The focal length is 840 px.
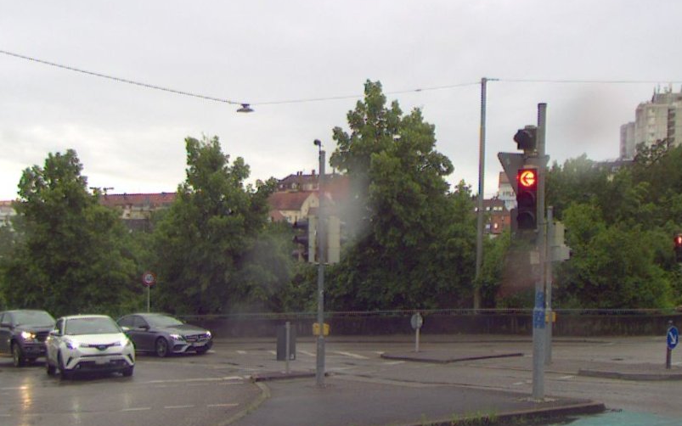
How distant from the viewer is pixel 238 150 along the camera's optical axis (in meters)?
41.2

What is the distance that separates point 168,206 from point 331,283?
9974 millimetres

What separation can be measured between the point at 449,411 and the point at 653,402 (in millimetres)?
3380

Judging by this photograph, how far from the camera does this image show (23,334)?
25.8 m

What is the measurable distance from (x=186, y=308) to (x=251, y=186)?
21.7ft

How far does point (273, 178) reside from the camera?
40574 mm

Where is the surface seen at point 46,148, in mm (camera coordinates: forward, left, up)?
(43936, 15751, 3354)

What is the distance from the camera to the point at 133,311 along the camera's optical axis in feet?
131

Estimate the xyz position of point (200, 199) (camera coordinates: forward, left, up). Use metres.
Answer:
(39.88, 6.78, 0.62)

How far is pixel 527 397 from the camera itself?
11.2 m

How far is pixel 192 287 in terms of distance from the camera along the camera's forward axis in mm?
40941

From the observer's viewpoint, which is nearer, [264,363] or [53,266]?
[264,363]

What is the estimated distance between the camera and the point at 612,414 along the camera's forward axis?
10595 millimetres

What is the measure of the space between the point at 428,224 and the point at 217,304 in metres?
11.6

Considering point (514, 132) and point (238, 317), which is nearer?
point (514, 132)

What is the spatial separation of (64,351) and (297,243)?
7.17m

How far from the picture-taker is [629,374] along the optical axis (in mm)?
15463

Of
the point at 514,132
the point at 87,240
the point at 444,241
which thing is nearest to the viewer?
the point at 514,132

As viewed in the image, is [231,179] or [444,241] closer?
[444,241]

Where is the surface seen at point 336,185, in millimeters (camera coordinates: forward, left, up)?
(34561, 247, 1073)

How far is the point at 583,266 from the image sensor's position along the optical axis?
29979 mm

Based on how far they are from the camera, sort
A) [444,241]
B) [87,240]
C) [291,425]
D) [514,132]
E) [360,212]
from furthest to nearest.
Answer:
[87,240]
[360,212]
[444,241]
[514,132]
[291,425]

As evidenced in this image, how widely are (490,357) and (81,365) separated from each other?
9.58 meters
